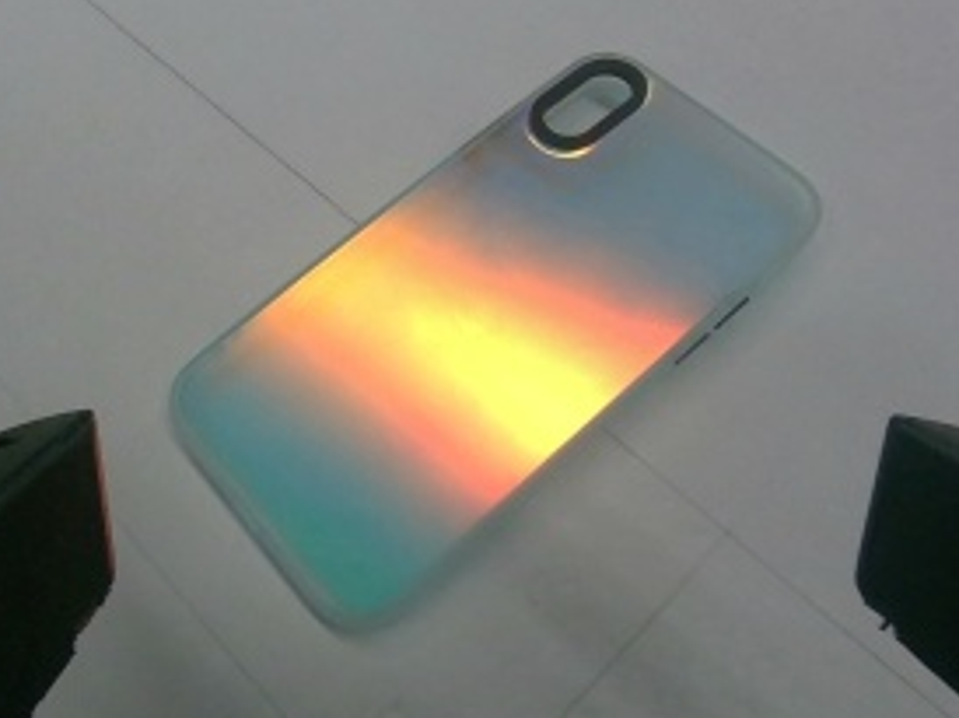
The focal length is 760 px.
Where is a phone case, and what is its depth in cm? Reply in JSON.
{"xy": [379, 408], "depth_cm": 17.8}
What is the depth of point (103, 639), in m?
0.167
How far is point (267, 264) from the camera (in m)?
0.195
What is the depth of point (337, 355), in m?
0.183
